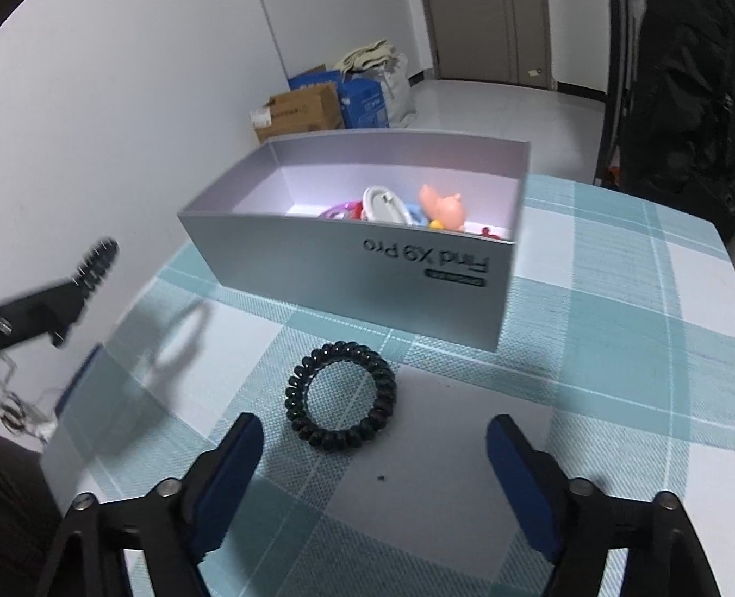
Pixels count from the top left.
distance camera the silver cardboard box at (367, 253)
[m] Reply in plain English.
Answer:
The silver cardboard box at (367, 253) is at a depth of 0.130 meters.
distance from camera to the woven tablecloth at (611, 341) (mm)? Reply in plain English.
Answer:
From the lens, the woven tablecloth at (611, 341) is about 129 millimeters away.
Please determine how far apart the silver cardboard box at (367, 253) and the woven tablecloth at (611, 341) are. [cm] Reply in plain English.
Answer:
The distance of the silver cardboard box at (367, 253) from the woven tablecloth at (611, 341) is about 12.3 centimeters.
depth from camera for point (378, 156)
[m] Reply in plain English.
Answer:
Seen from the camera, point (378, 156) lies at a depth of 0.201 meters.
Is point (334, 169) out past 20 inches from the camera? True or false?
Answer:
False.
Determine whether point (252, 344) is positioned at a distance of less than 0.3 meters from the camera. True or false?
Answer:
True.
